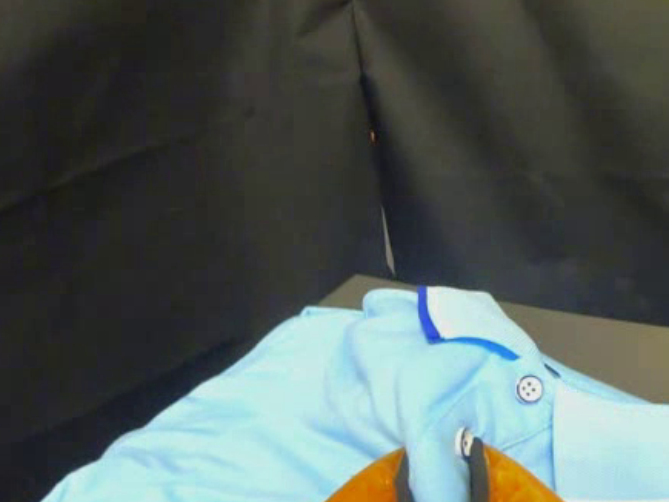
(1) What is the Euclidean distance between the point at 432,245 and the point at 294,273, in cm? Digits only.
Solution: 26
(2) Is the point at 432,245 nearer to the camera than the point at 148,405, or the other way round?
Solution: point at 148,405
(3) depth from camera for the point at 34,143
Answer in cm. Digits only.
Solution: 50
(4) How far apart are the point at 148,405 and the point at 122,2 in real space, point to point, in cm? Digits only.
Solution: 61
(5) Can you tell me which is farther away, the point at 122,2 or the point at 434,205?
Solution: point at 434,205
